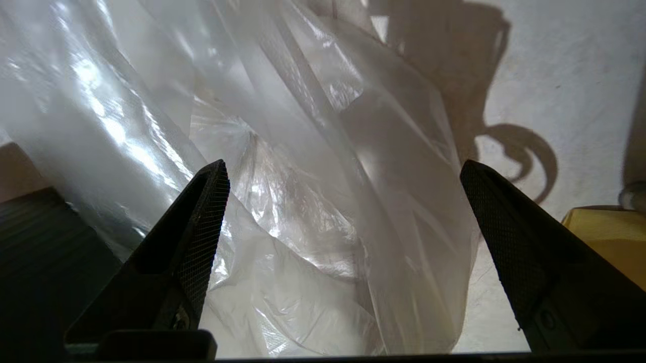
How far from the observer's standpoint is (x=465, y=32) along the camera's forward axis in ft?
0.701

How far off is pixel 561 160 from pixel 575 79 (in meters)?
0.057

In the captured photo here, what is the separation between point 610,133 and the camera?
0.728 ft

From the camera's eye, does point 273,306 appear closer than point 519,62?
No

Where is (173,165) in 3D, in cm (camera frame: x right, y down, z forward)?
(-12.3, -1.4, 27.0)

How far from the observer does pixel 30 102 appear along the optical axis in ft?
0.927

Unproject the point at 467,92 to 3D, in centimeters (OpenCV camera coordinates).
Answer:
(10.3, -6.4, 22.9)

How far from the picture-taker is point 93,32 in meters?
0.243

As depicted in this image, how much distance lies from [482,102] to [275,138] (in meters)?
0.152

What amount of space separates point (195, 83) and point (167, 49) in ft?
0.097

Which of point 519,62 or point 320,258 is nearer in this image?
point 519,62

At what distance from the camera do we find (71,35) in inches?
9.75

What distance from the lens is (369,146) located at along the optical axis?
0.235 metres

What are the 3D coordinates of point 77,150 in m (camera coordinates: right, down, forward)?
(-0.222, -0.029, 0.294)

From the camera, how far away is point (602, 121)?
0.220 metres

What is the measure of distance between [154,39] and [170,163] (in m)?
0.095

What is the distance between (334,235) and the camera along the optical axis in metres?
0.270

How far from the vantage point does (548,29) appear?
205mm

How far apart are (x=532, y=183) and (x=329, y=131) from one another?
161mm

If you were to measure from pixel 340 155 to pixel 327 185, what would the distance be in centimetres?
2.8
